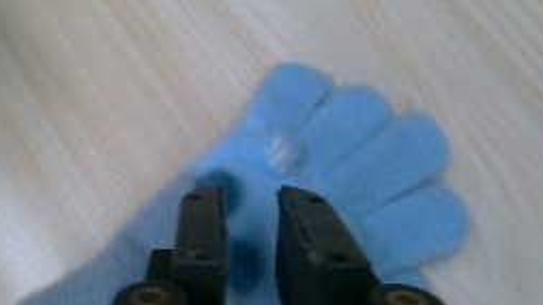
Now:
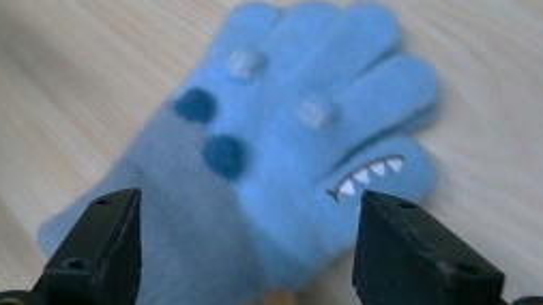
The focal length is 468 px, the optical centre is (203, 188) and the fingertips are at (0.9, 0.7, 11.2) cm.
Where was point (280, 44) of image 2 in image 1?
[322, 137]
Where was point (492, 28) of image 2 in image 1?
[527, 171]
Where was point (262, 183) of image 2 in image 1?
[270, 292]
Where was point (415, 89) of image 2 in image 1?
[445, 236]
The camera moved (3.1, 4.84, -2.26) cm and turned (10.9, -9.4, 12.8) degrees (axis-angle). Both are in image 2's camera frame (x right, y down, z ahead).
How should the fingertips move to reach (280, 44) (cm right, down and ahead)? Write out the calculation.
In image 1: (322, 137)
Lens distortion: small
Corrected for the turn = (322, 137) rotated by (-10.9, 9.4, -12.8) degrees = (401, 190)
Shift in y = 190 - 44 = 146 px
Pixels from centre = 190 - 188 = 2 px
Depth = (focal length × move down - pixels from centre × move ahead) / shift = (468 × 4.84 - 2 × (-2.26)) / 146 = (2265.12 - (-4.52)) / 146 = 2269.64 / 146 = 15.5 cm
Right of the camera = (x - centre x) × depth / focal length = (280 - 203) × 15.5 / 468 = 2.6 cm
Down from the camera = (y - centre y) × depth / focal length = (44 - 188) × 15.5 / 468 = -4.8 cm
Offset = (right, down, depth) - fingertips = (2.6, -4.8, 15.5) - (0.9, 0.7, 11.2) = (1.7, -5.5, 4.3) cm
Would the fingertips close on that exact spot? no
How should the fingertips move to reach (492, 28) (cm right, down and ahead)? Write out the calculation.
In image 1: (527, 171)
Lens distortion: small
Corrected for the turn = (527, 171) rotated by (-10.9, 9.4, -12.8) degrees = (650, 173)
Shift in x = 650 - 492 = 158 px
Pixels from centre = 650 - 203 = 447 px
Depth = (focal length × move right - pixels from centre × move ahead) / shift = (468 × 3.1 - 447 × (-2.26)) / 158 = (1450.8 - (-1010.22)) / 158 = 2461.02 / 158 = 15.6 cm
Right of the camera = (x - centre x) × depth / focal length = (492 - 203) × 15.6 / 468 = 9.6 cm
Down from the camera = (y - centre y) × depth / focal length = (28 - 188) × 15.6 / 468 = -5.3 cm
Offset = (right, down, depth) - fingertips = (9.6, -5.3, 15.6) - (0.9, 0.7, 11.2) = (8.7, -6.0, 4.4) cm
Would the fingertips close on that exact spot? no
